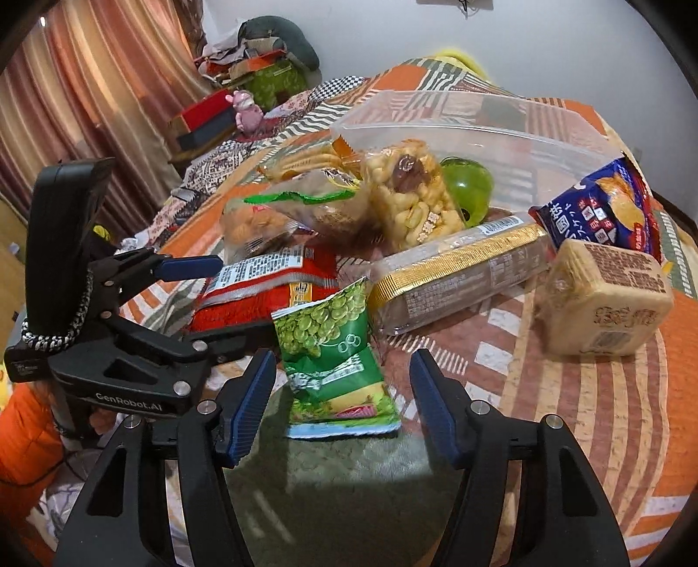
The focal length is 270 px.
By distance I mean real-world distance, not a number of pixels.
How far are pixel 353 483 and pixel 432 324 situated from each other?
8.7 centimetres

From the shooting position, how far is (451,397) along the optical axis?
0.247ft

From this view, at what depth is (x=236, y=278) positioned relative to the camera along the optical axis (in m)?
0.186

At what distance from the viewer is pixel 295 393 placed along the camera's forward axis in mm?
120

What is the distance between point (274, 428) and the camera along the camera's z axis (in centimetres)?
12.2

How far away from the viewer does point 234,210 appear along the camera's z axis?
8.59 inches

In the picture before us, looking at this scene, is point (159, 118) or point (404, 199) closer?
point (404, 199)

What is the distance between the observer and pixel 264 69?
3.724 ft

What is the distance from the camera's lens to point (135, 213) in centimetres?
130.3

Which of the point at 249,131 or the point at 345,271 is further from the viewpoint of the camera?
the point at 249,131

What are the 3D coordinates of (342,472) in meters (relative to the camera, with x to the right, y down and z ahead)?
(0.001, 0.079, 0.098)

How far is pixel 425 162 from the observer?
0.497ft

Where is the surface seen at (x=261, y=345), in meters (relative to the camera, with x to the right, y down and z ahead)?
(-0.043, 0.030, 0.142)

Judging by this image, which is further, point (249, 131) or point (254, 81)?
point (254, 81)

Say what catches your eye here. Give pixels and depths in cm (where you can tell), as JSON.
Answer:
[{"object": "green pea bag", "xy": [332, 345], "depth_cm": 11.5}, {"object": "tan block pack", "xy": [607, 301]}, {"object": "blue chip bag", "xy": [598, 210]}, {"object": "clear plastic bin", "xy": [480, 127]}, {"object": "gold-edged cracker pack", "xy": [458, 271], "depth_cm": 11.7}]

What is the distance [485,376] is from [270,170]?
0.241 metres

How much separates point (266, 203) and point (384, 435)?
152 millimetres

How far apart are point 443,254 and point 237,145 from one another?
0.899 meters
